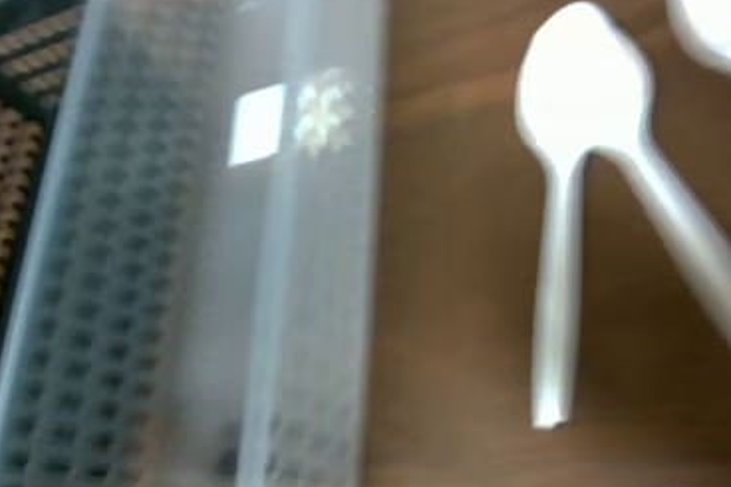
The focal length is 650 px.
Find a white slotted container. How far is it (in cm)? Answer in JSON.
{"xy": [175, 418], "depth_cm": 30.8}
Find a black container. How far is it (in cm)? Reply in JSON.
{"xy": [8, 52], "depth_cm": 36.2}
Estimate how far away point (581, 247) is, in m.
0.25
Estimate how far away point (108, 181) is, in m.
0.30
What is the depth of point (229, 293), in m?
0.32
